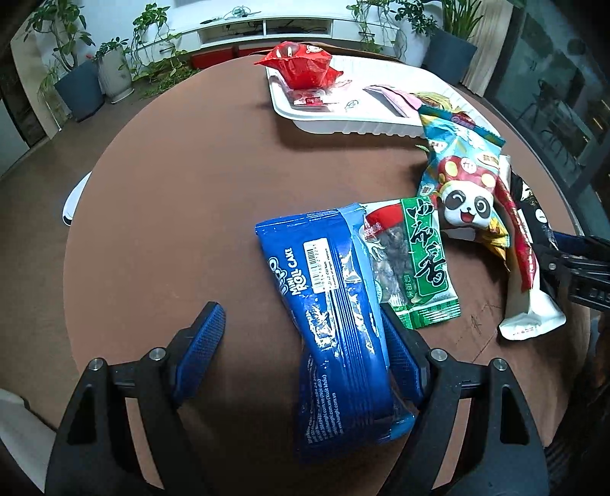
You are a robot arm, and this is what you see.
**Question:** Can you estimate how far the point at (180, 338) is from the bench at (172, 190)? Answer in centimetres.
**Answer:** roughly 16.1 cm

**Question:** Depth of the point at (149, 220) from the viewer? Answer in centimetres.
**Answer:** The depth is 17.9 cm.

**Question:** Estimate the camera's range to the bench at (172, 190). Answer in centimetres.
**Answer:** The depth is 19.5 cm.

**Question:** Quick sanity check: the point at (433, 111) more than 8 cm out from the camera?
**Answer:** Yep.

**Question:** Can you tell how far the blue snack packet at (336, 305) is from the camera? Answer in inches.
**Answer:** It's 4.0 in away.

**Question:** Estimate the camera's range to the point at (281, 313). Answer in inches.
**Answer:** Approximately 5.9 in.

